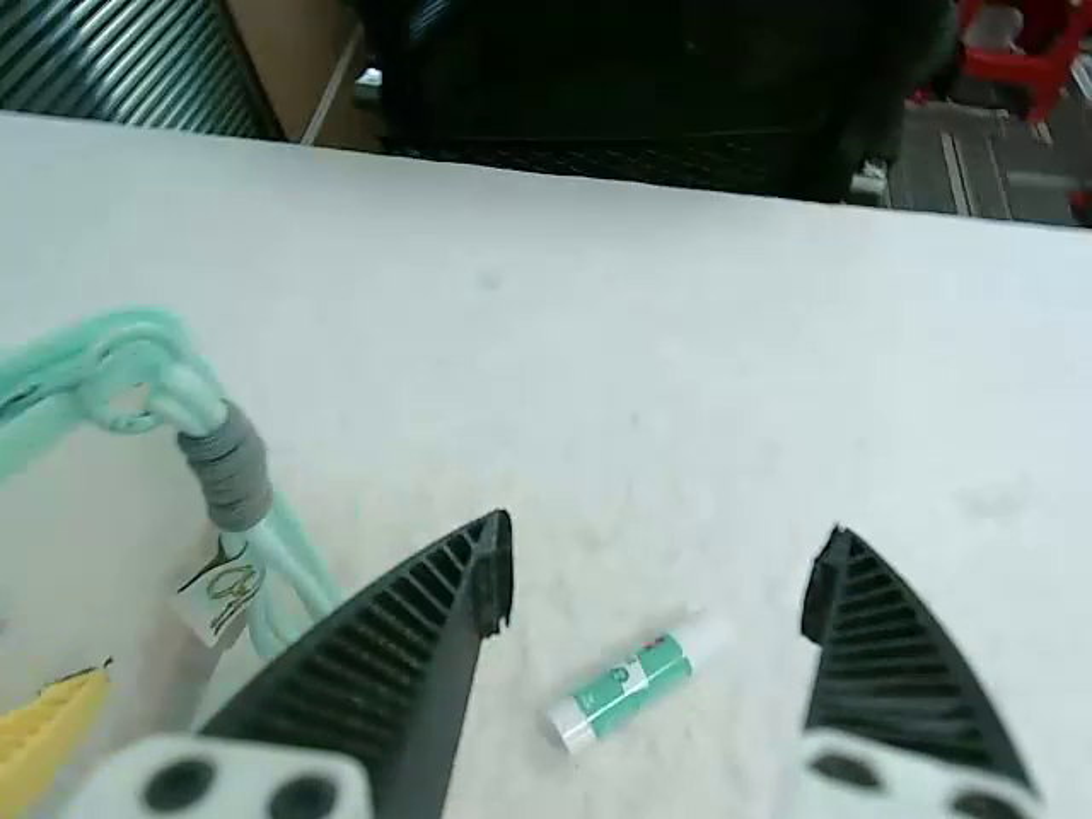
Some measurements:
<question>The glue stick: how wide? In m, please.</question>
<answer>0.020 m.</answer>
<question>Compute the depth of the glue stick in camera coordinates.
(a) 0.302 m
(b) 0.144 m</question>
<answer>(a)</answer>
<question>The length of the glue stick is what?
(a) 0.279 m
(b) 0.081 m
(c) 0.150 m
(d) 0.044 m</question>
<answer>(b)</answer>
